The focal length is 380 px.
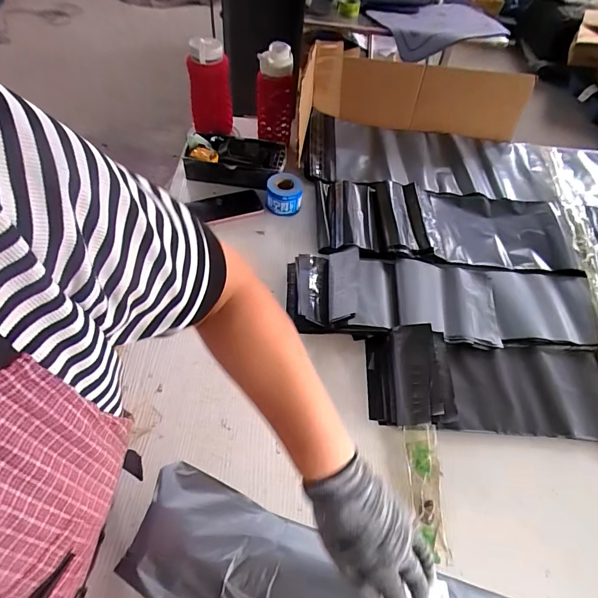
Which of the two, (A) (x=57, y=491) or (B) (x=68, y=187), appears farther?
(A) (x=57, y=491)

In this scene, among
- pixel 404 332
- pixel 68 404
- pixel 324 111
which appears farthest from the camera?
pixel 324 111

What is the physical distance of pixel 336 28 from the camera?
63.70 inches

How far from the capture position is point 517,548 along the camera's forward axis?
1.678ft

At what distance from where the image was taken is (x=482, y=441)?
0.569 metres

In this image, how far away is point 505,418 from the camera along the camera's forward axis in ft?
1.941

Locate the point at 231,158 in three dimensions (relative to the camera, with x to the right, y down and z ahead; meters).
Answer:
(-0.152, -0.317, 0.863)

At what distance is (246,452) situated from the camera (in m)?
0.547

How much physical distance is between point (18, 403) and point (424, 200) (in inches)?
32.04

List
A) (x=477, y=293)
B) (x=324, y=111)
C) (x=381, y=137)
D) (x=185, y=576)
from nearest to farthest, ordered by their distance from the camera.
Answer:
(x=185, y=576)
(x=477, y=293)
(x=381, y=137)
(x=324, y=111)

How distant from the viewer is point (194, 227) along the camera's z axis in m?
0.334

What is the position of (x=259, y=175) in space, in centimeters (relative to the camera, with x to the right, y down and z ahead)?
(-8.7, -27.3, 84.4)

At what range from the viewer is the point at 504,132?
1.142 meters

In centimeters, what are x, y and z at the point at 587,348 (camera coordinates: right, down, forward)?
(51.1, 8.8, 67.7)

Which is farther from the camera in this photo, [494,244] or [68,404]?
[494,244]

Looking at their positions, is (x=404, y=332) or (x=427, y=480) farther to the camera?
(x=404, y=332)

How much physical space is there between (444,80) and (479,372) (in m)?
0.761

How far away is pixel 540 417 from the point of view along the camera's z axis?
1.965ft

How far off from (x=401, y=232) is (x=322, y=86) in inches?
20.87

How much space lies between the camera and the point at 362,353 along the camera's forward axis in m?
0.651

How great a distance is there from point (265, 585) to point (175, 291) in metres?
0.318

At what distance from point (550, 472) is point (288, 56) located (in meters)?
0.937

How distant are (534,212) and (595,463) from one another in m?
0.538
